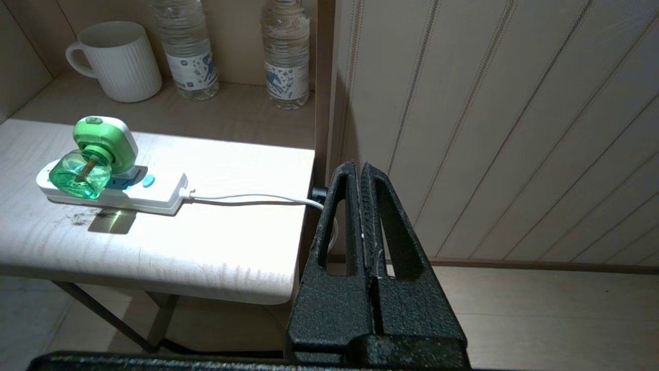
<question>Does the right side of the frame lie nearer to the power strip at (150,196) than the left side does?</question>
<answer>No</answer>
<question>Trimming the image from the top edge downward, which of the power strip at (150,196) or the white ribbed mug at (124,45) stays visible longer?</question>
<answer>The power strip</answer>
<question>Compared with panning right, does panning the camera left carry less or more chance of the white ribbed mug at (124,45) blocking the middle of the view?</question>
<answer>More</answer>
